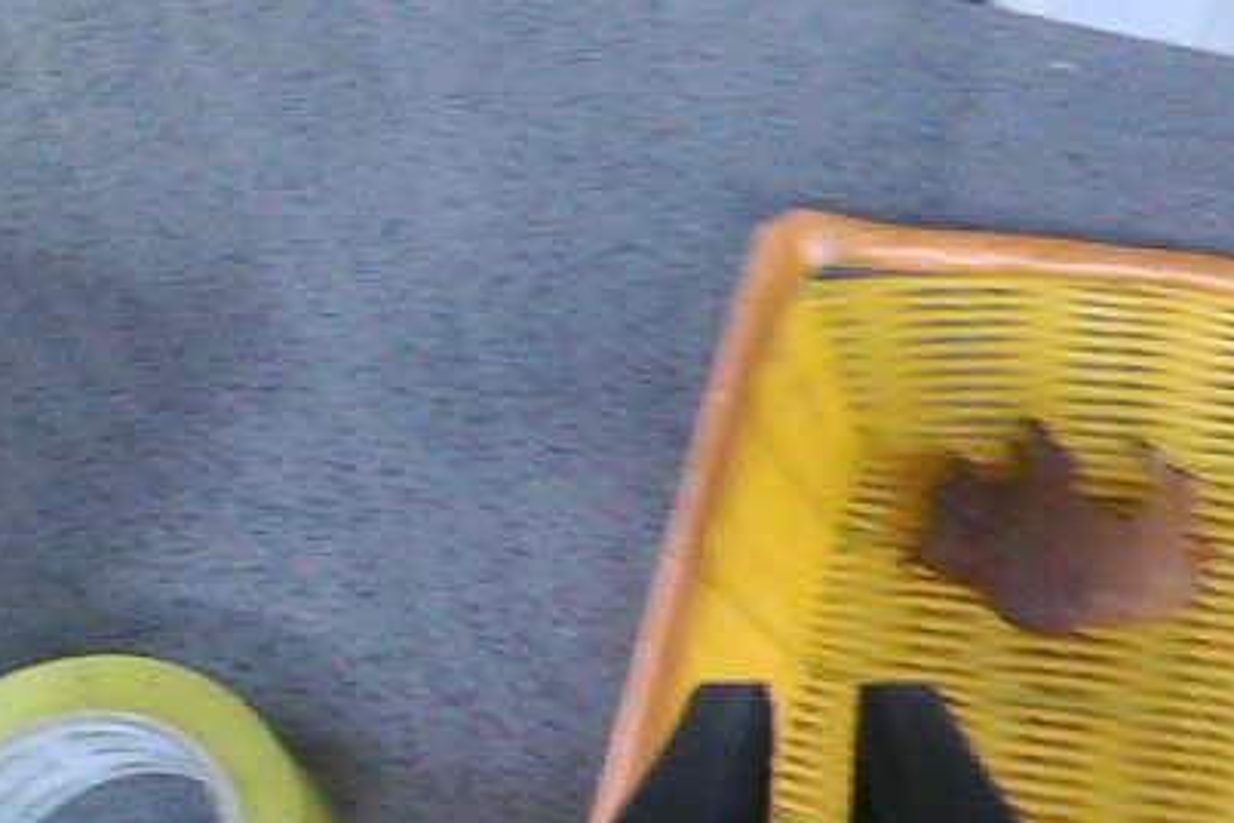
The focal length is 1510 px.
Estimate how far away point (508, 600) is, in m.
0.45
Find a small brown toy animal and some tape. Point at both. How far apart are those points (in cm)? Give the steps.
Small brown toy animal: at (1063, 566), depth: about 42.8 cm
Tape: at (62, 729), depth: about 38.9 cm
Gap across the image: about 26.5 cm
Depth gap = 42.8 - 38.9 = 3.9 cm
Straight-line distance = sqrt(gap across the image^2 + depth gap^2) = sqrt(26.5^2 + 3.9^2) = 26.8 cm
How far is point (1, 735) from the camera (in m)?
0.39
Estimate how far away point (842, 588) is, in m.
0.44
